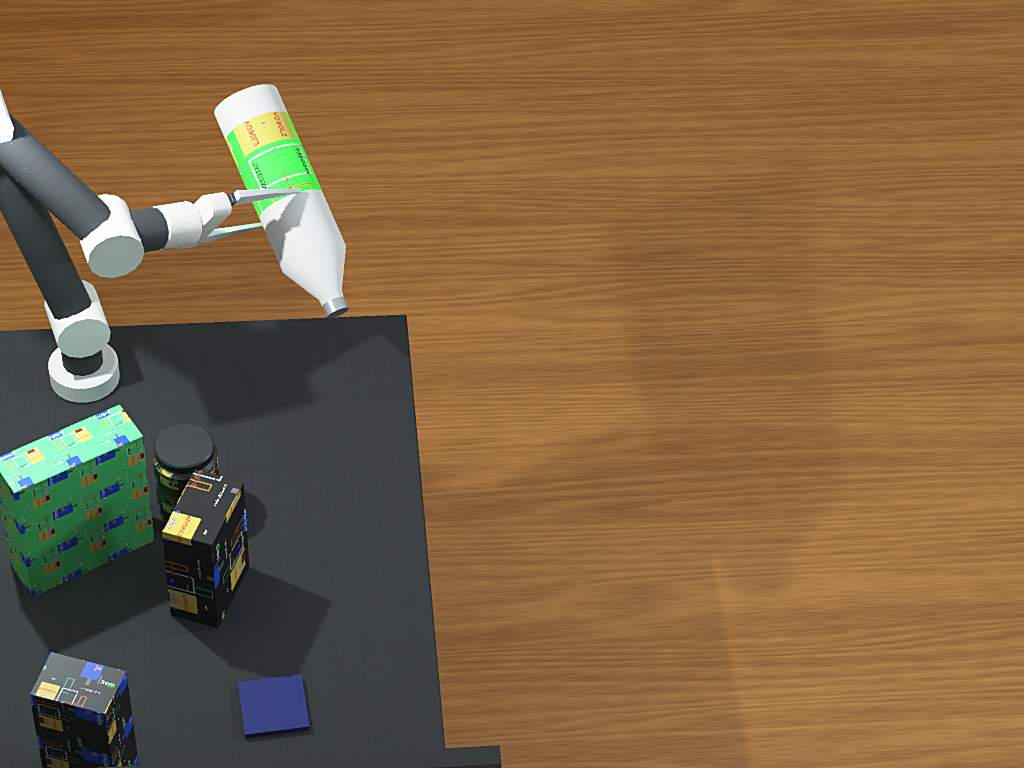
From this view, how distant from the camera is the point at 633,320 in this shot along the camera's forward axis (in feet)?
13.903

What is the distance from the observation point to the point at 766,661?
375.2 cm

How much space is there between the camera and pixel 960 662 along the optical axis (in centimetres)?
376.5

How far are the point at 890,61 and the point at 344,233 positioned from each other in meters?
1.155

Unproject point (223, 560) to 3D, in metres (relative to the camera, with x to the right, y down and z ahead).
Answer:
(-0.345, 0.211, 2.932)

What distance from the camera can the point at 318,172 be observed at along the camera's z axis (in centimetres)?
446.4

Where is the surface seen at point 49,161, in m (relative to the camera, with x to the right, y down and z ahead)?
(-0.548, -0.264, 2.908)

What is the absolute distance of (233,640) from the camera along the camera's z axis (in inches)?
117.15

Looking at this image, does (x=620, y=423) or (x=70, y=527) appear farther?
(x=620, y=423)

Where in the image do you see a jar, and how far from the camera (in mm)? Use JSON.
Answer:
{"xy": [180, 462], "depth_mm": 3009}

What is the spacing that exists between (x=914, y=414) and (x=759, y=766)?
776mm

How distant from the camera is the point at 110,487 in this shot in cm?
295.8

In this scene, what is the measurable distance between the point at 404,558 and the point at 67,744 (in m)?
0.522

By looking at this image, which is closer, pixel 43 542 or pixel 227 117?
pixel 43 542

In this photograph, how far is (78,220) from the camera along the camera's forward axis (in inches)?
115.65

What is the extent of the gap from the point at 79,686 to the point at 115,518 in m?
0.345

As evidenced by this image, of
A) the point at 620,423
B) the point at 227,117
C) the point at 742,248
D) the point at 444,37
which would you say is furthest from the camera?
the point at 444,37

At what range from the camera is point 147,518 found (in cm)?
303.8
